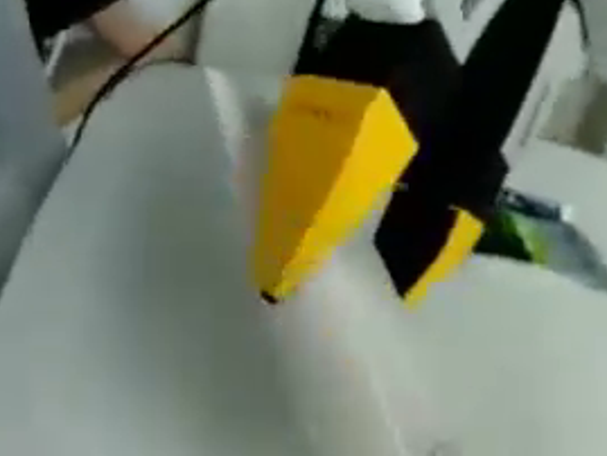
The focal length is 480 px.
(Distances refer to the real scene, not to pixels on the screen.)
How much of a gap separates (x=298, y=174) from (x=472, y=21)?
0.056 meters

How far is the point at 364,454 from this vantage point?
92 millimetres

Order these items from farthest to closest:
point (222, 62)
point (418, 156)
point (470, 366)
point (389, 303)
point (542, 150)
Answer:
point (222, 62), point (542, 150), point (470, 366), point (418, 156), point (389, 303)

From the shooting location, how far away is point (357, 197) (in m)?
0.100

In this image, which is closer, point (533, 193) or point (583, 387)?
point (583, 387)

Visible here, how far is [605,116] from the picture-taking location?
2.805 meters

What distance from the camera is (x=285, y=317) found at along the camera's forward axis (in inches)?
4.24

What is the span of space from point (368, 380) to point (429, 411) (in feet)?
0.062

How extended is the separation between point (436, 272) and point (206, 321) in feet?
0.308

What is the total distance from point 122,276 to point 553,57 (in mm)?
186

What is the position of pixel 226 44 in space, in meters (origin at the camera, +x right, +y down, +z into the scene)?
(-0.321, -0.706, 1.740)

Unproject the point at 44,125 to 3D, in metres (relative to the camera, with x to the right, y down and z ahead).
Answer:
(-0.176, -0.073, 0.282)

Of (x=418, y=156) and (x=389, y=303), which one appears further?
(x=418, y=156)

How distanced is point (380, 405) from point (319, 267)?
0.111ft

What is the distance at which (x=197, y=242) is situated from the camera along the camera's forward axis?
0.227 meters

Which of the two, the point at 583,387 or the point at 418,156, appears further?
the point at 583,387

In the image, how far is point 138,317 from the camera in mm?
180

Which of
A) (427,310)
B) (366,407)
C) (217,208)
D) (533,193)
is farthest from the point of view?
(533,193)

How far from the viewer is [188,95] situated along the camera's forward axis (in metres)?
0.391

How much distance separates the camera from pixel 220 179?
0.282 m

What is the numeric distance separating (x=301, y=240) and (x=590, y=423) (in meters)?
0.170

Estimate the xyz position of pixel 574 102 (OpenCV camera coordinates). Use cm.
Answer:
(189.8, -99.2, 301.5)

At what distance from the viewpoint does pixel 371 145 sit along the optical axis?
96 millimetres
